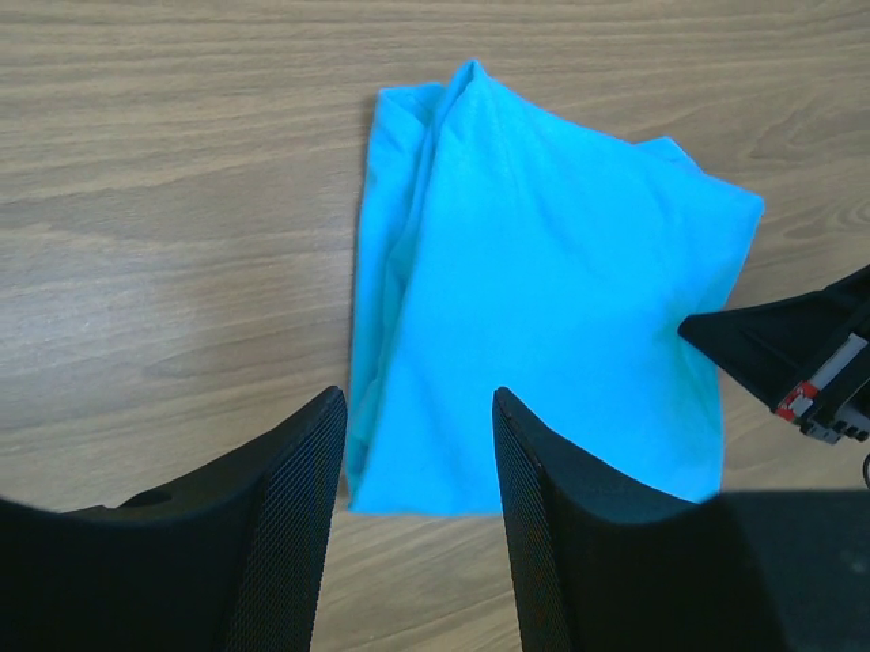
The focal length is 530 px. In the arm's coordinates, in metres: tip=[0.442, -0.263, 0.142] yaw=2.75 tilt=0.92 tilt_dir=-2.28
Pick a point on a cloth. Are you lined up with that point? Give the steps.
Cloth: at (538, 251)
Where the gripper would land if lowered vertically: (333, 368)
Gap right in the picture ~ 0.107 m
Gap up in the picture ~ 0.060 m
Picture right, in the arm's axes = (cos(yaw), sin(yaw)) = (cos(2.75), sin(2.75)) = (-0.924, 0.382)
Picture up, in the arm's axes = (-sin(yaw), cos(yaw)) = (-0.382, -0.924)
Move = gap right * picture right + gap up * picture up = 0.107 * (-0.924, 0.382) + 0.060 * (-0.382, -0.924) = (-0.122, -0.015) m
Goal = tip + move = (0.442, -0.263) + (-0.122, -0.015) = (0.320, -0.278) m
Distance to move = sqrt((-0.122)**2 + (-0.015)**2) = 0.123 m
Lined up (within 0.02 m)? 0.123 >= 0.02, so no
